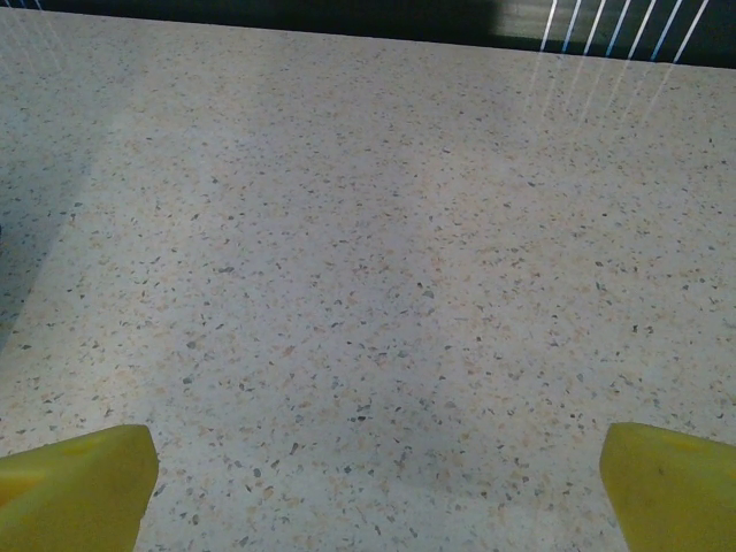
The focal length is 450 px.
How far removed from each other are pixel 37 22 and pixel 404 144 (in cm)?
39.5

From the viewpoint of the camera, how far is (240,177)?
0.900 ft

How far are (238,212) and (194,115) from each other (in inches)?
4.50

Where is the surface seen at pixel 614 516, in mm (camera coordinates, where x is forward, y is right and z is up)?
(155, 85, -82)

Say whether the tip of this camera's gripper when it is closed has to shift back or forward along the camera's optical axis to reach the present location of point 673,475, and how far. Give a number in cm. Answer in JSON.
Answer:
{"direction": "back", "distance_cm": 2.0}

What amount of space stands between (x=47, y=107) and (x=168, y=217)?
0.172 meters

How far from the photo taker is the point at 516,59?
376mm

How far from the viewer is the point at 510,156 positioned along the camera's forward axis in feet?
0.946

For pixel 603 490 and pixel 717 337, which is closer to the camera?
pixel 603 490

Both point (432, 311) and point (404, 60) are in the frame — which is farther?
point (404, 60)

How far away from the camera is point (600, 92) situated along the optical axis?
1.119ft

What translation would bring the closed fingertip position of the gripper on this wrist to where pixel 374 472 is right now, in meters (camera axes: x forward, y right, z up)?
(0.071, 0.000, -0.036)

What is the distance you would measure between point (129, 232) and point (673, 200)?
1.018ft

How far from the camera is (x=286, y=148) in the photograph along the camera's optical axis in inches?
11.53

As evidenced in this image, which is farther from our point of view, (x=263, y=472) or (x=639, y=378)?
(x=639, y=378)

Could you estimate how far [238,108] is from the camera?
325 millimetres

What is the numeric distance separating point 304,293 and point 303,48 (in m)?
0.271

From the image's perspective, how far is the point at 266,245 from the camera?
238 millimetres

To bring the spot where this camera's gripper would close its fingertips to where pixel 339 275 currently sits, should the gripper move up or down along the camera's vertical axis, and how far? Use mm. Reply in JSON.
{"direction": "up", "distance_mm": 37}

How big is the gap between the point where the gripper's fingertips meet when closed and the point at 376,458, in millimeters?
81

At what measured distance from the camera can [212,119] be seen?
31.6 centimetres

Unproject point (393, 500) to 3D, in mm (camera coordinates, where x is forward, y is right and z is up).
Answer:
(158, 9, -78)

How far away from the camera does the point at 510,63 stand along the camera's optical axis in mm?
370

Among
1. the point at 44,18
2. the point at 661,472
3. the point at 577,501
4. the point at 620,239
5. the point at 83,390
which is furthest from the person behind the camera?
the point at 44,18

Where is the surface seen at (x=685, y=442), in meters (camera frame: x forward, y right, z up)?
(0.079, 0.056, -0.029)

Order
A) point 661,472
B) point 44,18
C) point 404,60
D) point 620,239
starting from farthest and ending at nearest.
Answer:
point 44,18 → point 404,60 → point 620,239 → point 661,472

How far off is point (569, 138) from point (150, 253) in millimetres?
271
